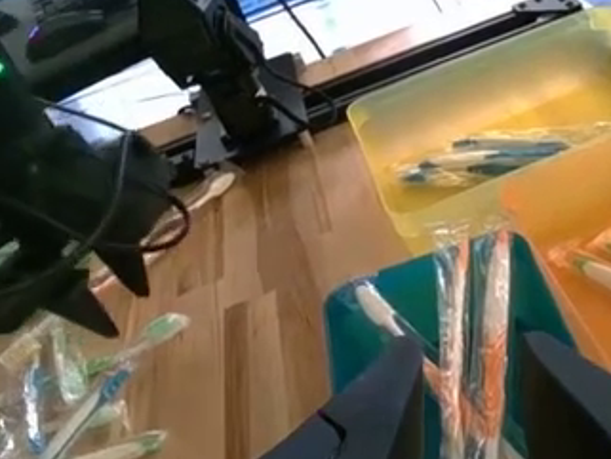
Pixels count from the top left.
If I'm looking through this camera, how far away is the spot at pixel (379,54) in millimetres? 745 mm
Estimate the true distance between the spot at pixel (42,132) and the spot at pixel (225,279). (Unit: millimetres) 198 mm
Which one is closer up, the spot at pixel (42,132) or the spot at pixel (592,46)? the spot at pixel (42,132)
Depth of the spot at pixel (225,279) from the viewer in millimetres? 545 mm
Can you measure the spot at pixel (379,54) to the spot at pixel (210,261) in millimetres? 342 mm
